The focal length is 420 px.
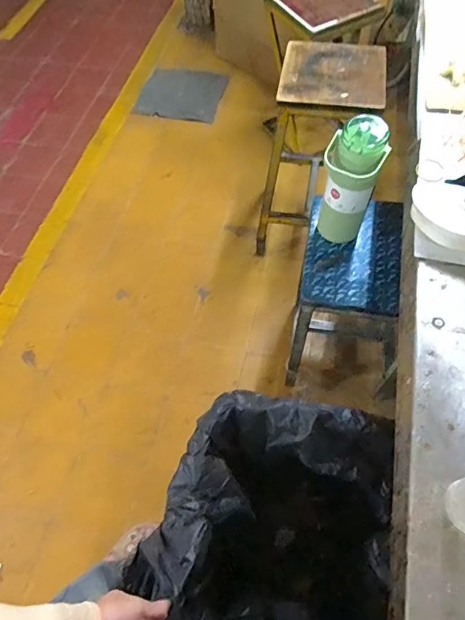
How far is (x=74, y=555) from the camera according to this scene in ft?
3.610

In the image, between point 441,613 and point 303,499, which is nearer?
point 441,613

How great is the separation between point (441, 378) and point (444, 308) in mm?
99

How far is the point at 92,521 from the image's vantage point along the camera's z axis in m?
1.153

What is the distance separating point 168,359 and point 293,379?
41.2 centimetres

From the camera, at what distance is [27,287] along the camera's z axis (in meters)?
1.550

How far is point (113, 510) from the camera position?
1161mm

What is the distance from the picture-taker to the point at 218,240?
64.59 inches

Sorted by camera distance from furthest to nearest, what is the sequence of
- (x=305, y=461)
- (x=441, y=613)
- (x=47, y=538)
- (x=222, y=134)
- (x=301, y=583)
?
1. (x=222, y=134)
2. (x=47, y=538)
3. (x=301, y=583)
4. (x=305, y=461)
5. (x=441, y=613)

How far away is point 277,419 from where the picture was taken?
2.344ft

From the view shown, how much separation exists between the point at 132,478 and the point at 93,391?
309 mm

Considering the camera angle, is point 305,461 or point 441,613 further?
point 305,461

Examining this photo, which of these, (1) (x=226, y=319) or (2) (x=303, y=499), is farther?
(1) (x=226, y=319)

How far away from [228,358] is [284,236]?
1.730 ft

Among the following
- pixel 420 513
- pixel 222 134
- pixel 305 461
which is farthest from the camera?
pixel 222 134

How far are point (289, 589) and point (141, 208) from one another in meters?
1.415

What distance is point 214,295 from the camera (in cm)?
151.9

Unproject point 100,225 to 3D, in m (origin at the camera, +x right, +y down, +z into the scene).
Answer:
(-0.529, -0.339, 1.698)

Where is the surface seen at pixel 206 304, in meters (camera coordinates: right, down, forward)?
(-0.093, -0.019, 1.498)

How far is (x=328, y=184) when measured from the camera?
83.3cm

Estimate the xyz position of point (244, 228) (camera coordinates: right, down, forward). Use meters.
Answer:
(0.045, -0.314, 1.648)

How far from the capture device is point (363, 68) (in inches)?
42.84

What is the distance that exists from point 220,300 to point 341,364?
470 mm
